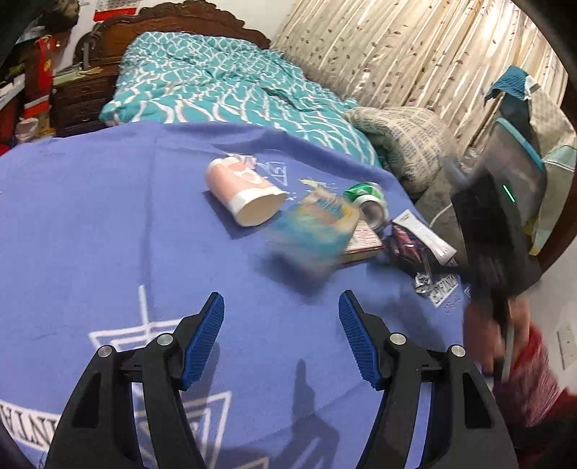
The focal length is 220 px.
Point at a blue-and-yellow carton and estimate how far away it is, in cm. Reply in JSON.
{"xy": [314, 231], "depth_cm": 19.4}
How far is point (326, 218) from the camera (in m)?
0.204
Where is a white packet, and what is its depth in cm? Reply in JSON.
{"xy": [426, 238], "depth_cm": 31.2}
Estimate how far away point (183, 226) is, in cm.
21.3
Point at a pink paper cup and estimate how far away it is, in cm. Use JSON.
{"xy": [245, 197], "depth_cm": 21.6}
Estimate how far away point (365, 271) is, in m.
0.279
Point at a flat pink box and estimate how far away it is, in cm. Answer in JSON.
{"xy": [364, 240], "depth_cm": 28.2}
